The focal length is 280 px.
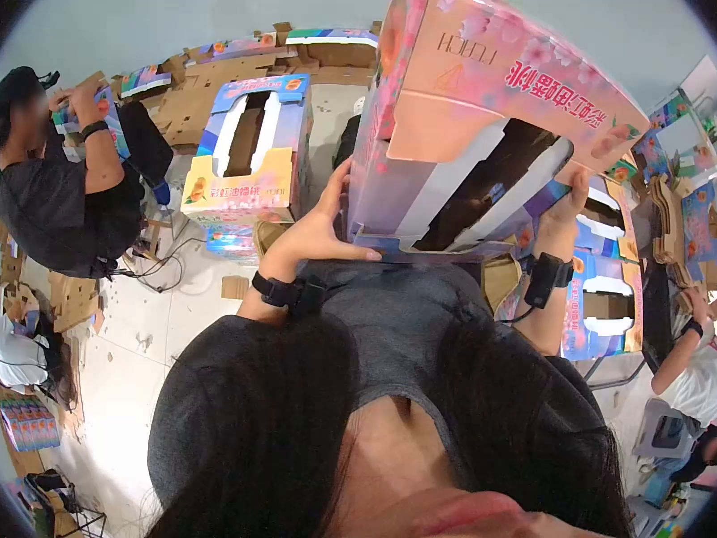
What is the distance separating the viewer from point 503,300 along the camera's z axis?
47.8cm

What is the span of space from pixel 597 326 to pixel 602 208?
47.8 cm

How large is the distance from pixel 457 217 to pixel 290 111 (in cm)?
44.2

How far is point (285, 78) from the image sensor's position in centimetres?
56.6

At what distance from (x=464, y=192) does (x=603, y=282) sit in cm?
45.9

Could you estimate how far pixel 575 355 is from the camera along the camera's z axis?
1.414ft

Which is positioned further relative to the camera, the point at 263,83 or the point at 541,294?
the point at 263,83

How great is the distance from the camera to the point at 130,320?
2.841 ft

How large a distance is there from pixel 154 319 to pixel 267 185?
0.85m

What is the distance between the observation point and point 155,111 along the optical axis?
1105 mm

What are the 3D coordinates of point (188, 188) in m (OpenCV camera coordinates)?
(-0.360, -0.170, 0.485)

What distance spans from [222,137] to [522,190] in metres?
0.60

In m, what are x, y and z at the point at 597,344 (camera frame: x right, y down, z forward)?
(0.556, 0.177, 0.438)

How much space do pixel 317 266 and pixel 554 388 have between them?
0.36 meters

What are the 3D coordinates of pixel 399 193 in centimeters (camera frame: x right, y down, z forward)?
(4.0, -7.3, 25.8)

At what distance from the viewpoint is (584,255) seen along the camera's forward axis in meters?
0.48

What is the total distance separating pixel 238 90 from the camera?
54.9 cm

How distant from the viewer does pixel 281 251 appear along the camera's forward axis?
1.138 feet

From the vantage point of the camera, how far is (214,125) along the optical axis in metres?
0.54
